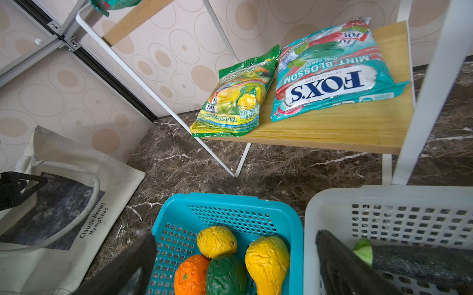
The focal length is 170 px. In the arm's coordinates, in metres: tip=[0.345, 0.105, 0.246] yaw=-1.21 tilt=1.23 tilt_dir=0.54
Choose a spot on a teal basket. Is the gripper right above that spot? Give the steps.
Teal basket: pixel (255, 218)
Spot straight below the gripper: (287, 268)
Gap right in the picture: about -0.044 m
Gap up in the picture: about 0.067 m
Picture right, in the arm's axes = (cos(yaw), sin(yaw)) = (cos(-1.21), sin(-1.21)) = (0.353, -0.936)
Picture up, in the arm's axes = (-sin(yaw), cos(yaw)) = (0.936, 0.353)
Move = gap right * picture right + gap up * picture up = -0.044 * (0.353, -0.936) + 0.067 * (0.936, 0.353) = (0.047, 0.065) m
Goal = tip + move = (0.345, 0.105) + (0.047, 0.065) = (0.392, 0.170) m
Length of the move = sqrt(0.047^2 + 0.065^2) = 0.080 m
Lined up (within 0.02 m)? 0.080 >= 0.02, so no
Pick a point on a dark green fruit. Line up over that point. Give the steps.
Dark green fruit: pixel (225, 281)
Spot straight below the gripper: (287, 268)
Gap right in the picture: about -0.100 m
Gap up in the picture: about -0.004 m
Picture right, in the arm's axes = (cos(yaw), sin(yaw)) = (cos(-1.21), sin(-1.21)) = (0.353, -0.936)
Picture up, in the arm's axes = (-sin(yaw), cos(yaw)) = (0.936, 0.353)
Move = gap right * picture right + gap up * picture up = -0.100 * (0.353, -0.936) + (-0.004) * (0.936, 0.353) = (-0.039, 0.092) m
Goal = tip + move = (0.345, 0.105) + (-0.039, 0.092) = (0.306, 0.197) m
Length of the move = sqrt((-0.039)^2 + 0.092^2) = 0.100 m
Already lined up (within 0.02 m)? 0.100 >= 0.02, so no
